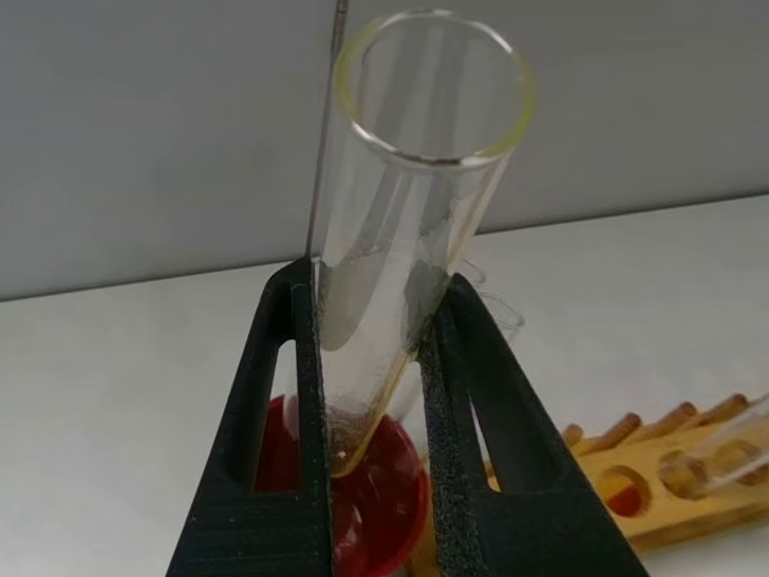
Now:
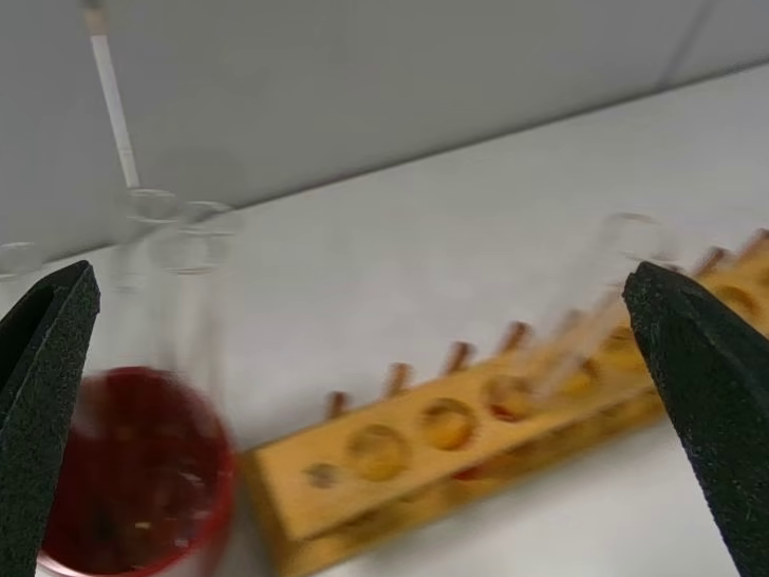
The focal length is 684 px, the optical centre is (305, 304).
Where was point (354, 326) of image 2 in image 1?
hidden
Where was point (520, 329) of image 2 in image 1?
[688, 409]
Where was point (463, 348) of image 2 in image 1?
[635, 420]
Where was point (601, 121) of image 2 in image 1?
[749, 209]
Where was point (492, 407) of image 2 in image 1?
[662, 481]
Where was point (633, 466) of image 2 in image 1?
[764, 555]
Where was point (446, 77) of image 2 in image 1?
[617, 151]
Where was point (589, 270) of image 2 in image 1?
[730, 355]
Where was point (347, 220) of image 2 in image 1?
[497, 271]
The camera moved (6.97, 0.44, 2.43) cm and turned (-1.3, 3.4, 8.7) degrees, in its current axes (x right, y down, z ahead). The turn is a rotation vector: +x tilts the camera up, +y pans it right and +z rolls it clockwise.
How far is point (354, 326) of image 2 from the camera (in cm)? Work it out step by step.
In image 1: hidden, so can't triangulate
Depth by eye: about 39.4 cm
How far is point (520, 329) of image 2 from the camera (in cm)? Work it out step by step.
In image 1: (688, 409)
Lens distortion: small
With the camera's turn undone = (688, 409) rotated by (1.3, -3.4, -8.7) degrees = (645, 336)
Parallax in x = 645 - 520 = 125 px
Pixels from centre = 645 - 305 = 340 px
Depth = (focal length * move right - pixels from centre * move ahead) / parallax = (684 * 6.97 - 340 * 2.43) / 125 = (4767.48 - 826.2) / 125 = 3941.28 / 125 = 31.5 cm
